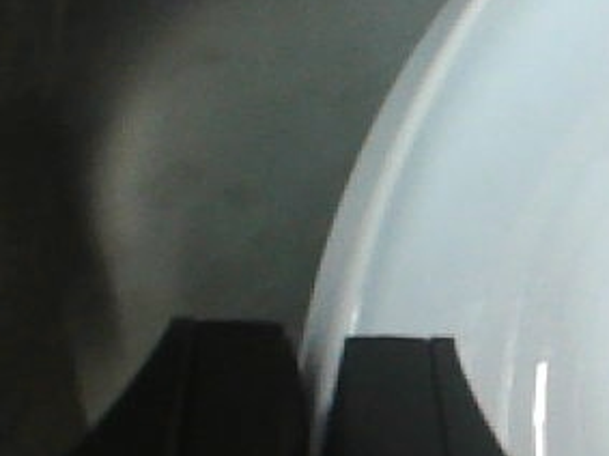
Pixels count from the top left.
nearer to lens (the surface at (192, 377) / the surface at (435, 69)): the surface at (192, 377)
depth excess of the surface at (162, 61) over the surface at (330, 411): 2.6 inches
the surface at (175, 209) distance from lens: 6.6 inches
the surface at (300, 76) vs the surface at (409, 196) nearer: the surface at (409, 196)
